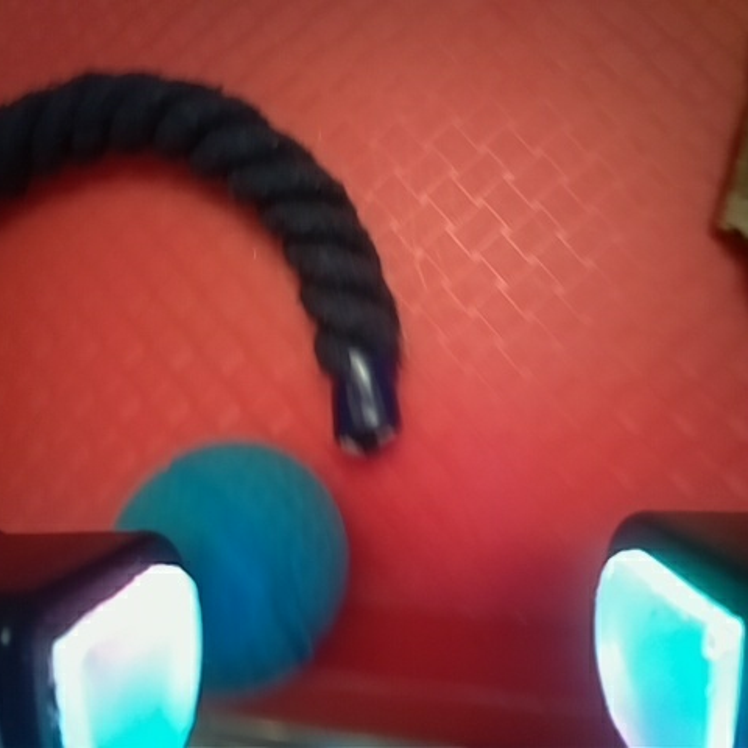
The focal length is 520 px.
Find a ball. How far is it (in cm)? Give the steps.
Location: (254, 529)
Opposite edges: (192, 452), (305, 662)
Apparent span = sqrt((305 - 192)^2 + (662 - 452)^2) = 238 px
Physical span ≈ 3.9 cm
Depth = focal length * physical span / apparent span = 520 * 3.9 / 238 = 8.5 cm
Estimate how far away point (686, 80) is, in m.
0.106
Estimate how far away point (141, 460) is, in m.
0.113
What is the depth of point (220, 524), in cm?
7.8
